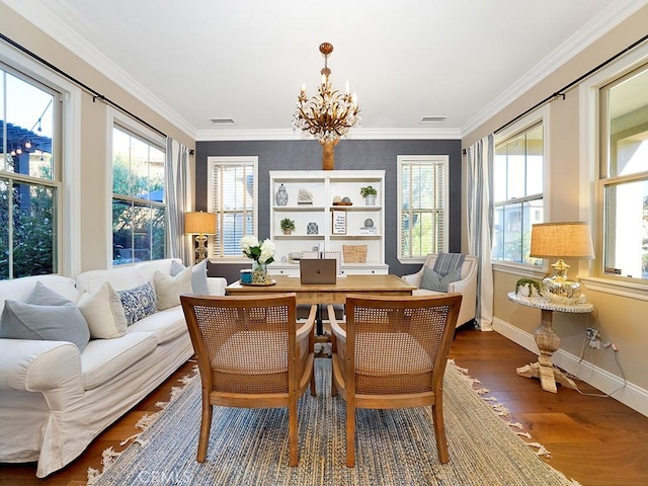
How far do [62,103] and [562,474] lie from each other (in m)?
4.18

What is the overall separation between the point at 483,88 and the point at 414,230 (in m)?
2.05

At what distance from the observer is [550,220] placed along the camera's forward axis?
2.89m

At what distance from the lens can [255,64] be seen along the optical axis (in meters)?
2.87

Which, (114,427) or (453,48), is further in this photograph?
(453,48)

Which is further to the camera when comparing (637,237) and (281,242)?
(281,242)

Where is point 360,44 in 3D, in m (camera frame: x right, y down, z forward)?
(0.31, -1.67, 2.56)

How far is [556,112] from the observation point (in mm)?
2824

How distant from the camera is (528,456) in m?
1.62

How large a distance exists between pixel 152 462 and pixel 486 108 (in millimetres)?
4662

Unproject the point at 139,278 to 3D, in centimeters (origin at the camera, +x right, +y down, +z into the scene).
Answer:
(-176, 34, 291)

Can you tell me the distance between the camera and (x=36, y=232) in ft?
7.67

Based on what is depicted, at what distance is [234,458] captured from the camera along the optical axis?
5.26 ft

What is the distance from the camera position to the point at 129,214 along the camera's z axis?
3.37 metres

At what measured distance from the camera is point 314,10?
7.14ft

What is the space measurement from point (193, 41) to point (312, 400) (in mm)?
2981

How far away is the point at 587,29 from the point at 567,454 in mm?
2987

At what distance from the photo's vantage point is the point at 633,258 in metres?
2.20

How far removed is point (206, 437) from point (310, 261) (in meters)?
1.44

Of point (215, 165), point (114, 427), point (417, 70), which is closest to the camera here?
point (114, 427)

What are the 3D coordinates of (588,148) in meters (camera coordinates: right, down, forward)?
(2.14, -0.77, 2.47)

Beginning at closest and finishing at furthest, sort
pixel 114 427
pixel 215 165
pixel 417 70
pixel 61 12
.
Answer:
pixel 114 427 < pixel 61 12 < pixel 417 70 < pixel 215 165

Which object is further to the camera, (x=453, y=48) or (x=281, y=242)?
(x=281, y=242)
